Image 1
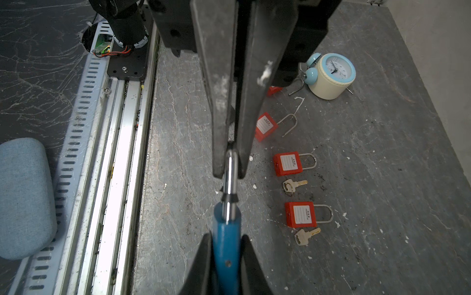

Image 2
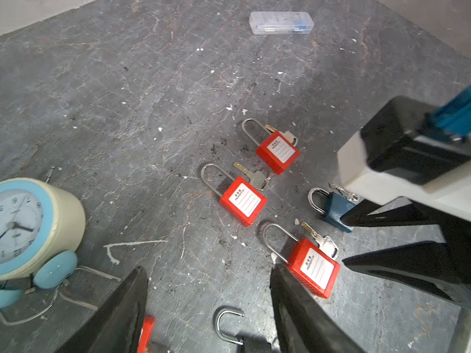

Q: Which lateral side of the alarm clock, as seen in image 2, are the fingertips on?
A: right
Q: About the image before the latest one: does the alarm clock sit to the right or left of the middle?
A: right
